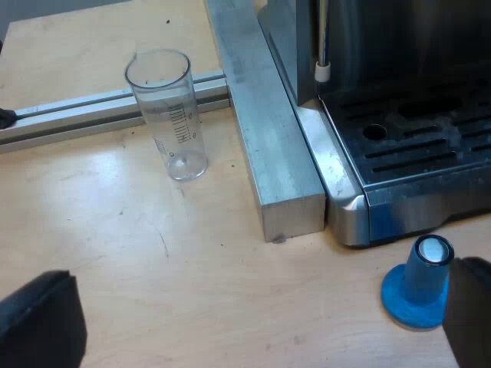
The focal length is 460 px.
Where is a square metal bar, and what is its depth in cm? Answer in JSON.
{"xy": [268, 138], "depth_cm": 39.9}
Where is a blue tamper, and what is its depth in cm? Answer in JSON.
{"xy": [420, 285], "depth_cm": 31.0}
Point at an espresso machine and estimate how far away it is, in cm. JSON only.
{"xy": [399, 146], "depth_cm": 37.1}
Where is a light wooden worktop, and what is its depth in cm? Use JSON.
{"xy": [153, 268], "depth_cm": 38.6}
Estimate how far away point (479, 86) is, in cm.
40.9
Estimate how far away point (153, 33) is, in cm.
61.8
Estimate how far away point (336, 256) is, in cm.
37.7
